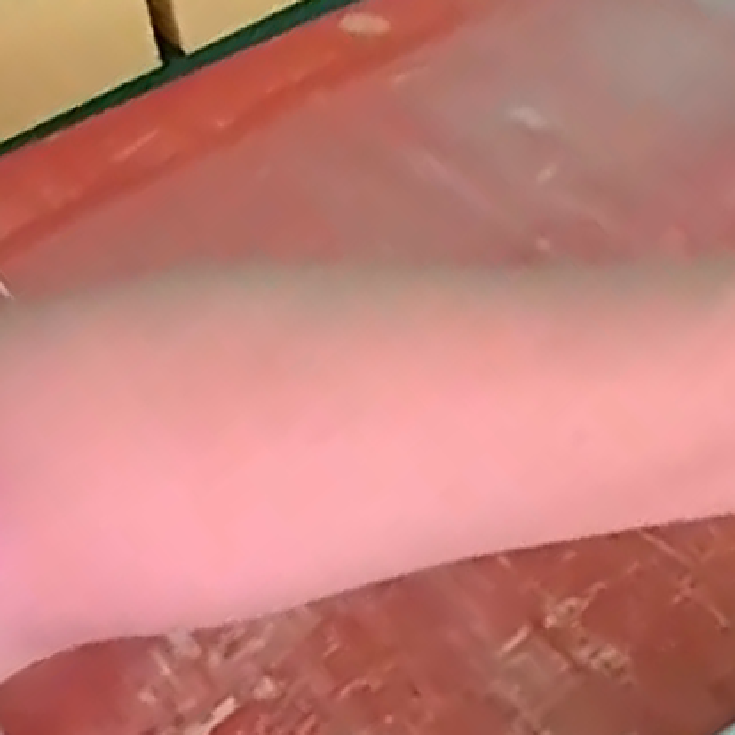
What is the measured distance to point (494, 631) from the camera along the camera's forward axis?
626mm

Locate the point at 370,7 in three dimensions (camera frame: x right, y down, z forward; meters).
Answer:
(0.002, -0.292, 1.038)

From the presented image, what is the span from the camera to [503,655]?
2.025 ft

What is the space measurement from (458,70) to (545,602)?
46.0 cm

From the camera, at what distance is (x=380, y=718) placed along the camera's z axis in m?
0.601

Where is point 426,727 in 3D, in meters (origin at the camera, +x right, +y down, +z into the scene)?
(0.026, 0.158, 0.596)

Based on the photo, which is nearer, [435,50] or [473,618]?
[473,618]

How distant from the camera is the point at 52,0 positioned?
0.879 m

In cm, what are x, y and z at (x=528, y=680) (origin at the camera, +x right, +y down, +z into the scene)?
(7.2, 14.1, 61.0)

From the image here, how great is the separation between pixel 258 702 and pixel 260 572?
0.322 m

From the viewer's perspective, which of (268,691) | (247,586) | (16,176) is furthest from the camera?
(16,176)

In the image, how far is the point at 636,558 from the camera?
655mm

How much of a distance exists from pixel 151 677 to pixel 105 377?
363mm

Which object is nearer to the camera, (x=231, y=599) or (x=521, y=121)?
(x=231, y=599)

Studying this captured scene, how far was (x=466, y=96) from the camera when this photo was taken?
94.3 cm

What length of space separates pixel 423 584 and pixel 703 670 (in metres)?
0.134

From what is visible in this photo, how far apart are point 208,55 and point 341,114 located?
12.2 cm

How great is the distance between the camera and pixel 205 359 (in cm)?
28.0

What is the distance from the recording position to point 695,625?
24.77 inches

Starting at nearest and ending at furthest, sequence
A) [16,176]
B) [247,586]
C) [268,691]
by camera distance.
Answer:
[247,586] < [268,691] < [16,176]

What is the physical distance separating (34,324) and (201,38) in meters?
0.749

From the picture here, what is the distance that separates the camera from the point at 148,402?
0.280 meters

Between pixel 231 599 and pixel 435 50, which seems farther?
pixel 435 50
